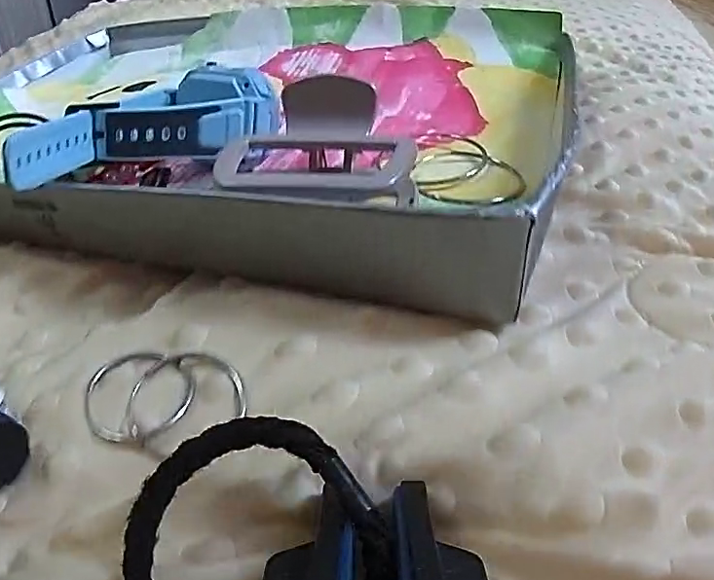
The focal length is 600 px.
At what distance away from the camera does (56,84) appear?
0.38 metres

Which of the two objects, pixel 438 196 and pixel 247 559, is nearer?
pixel 247 559

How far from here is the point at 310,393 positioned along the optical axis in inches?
5.56

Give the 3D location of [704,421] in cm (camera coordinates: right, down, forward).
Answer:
(8.2, 2.9, 12.2)

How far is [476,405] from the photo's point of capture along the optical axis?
13.4cm

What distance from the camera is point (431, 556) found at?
0.09 m

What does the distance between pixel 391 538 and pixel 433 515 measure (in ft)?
0.05

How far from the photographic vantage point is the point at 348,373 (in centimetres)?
14.6

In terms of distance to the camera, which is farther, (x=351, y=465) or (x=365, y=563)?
(x=351, y=465)

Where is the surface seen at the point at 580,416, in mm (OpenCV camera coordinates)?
(51, 28, 128)

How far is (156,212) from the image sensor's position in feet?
0.56

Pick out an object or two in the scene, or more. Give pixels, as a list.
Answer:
- black hair tie [203, 471]

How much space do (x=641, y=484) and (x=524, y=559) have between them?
0.03 meters

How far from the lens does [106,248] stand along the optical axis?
0.631ft

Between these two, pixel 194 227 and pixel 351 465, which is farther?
pixel 194 227

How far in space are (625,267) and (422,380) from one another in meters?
0.09

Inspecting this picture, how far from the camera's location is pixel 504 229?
14.3cm

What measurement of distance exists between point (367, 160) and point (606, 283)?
0.272 feet
